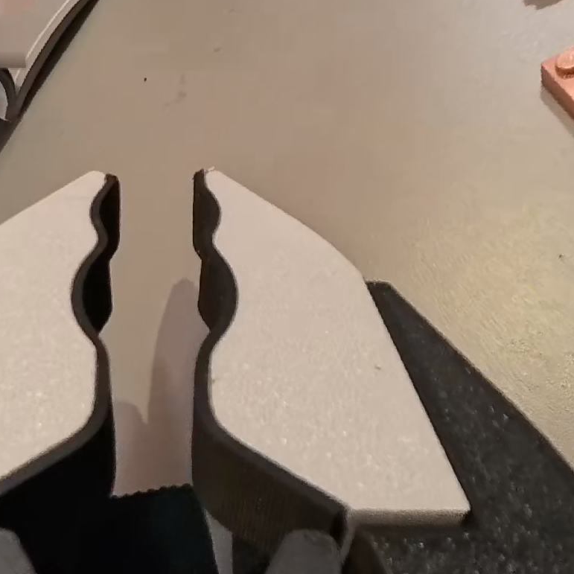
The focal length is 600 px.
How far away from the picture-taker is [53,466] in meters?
0.065

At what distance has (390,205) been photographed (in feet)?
0.517

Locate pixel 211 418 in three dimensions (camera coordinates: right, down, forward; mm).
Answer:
(-10, 15, 74)

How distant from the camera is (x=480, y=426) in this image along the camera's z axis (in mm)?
80

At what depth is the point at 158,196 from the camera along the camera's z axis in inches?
7.20

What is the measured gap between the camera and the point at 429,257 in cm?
15.0

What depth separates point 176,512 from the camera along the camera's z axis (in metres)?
0.147

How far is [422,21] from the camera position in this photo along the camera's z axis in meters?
0.171

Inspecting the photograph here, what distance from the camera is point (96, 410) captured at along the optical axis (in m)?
0.071

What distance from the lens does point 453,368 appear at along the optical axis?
8.7 cm
